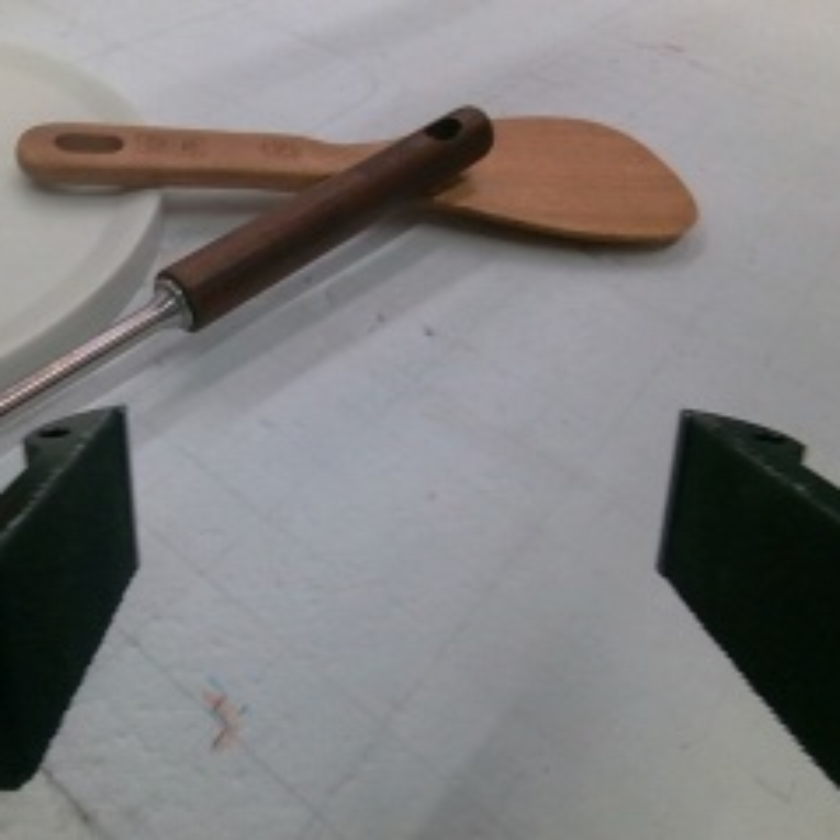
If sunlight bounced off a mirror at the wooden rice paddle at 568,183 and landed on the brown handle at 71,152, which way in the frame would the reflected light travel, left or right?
left
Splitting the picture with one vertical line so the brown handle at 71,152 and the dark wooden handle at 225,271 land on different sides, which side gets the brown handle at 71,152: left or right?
left
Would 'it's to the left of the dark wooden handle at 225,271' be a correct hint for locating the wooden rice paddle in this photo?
no
